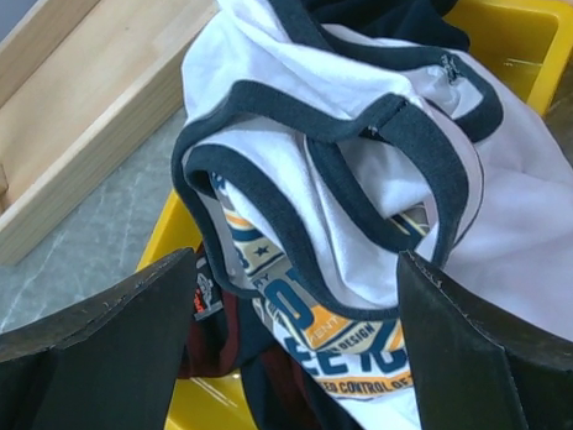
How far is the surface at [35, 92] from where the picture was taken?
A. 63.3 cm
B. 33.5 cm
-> A. 63.3 cm
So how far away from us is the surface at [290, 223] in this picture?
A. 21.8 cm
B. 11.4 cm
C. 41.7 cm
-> A. 21.8 cm
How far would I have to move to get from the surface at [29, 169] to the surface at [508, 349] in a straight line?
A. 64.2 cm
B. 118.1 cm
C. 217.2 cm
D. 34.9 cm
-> A. 64.2 cm
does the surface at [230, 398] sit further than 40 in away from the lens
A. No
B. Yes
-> A. No
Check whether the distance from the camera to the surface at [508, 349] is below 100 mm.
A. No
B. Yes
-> B. Yes
